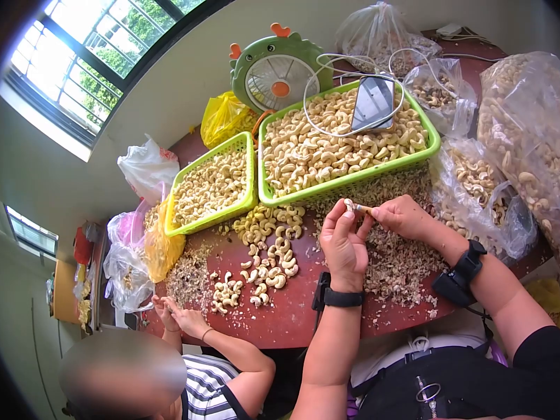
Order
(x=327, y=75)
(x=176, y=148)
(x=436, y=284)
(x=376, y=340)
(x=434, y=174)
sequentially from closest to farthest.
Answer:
1. (x=436, y=284)
2. (x=434, y=174)
3. (x=376, y=340)
4. (x=327, y=75)
5. (x=176, y=148)

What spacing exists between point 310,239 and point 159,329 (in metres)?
0.626

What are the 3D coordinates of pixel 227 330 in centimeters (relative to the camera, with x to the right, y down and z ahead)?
(-12.8, 27.5, 43.2)

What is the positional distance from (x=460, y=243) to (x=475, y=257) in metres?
0.034

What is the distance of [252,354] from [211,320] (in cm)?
16.6

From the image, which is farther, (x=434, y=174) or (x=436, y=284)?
(x=434, y=174)

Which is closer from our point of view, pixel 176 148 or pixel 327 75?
pixel 327 75

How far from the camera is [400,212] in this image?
27.5 cm

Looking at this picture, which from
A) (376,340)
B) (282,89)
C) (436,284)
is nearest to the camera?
(436,284)

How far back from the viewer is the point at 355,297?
0.912 feet

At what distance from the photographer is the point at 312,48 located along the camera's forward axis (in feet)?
1.200

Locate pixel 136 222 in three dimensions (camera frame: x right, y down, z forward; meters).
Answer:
(-0.632, 0.046, 0.794)

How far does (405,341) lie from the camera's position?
0.310 meters

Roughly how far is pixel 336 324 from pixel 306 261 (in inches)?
5.95

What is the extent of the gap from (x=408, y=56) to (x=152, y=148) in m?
1.009

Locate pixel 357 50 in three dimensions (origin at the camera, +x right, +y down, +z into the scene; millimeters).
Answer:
(228, -517, 515)

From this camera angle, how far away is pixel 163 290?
605mm

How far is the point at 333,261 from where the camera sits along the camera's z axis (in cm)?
30.2

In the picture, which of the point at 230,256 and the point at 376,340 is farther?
the point at 230,256

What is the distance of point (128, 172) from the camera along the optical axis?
2.401 feet

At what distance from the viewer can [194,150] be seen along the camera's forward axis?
2.970 ft

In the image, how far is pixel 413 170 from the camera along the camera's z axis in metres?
0.339

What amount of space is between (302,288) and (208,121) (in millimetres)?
597
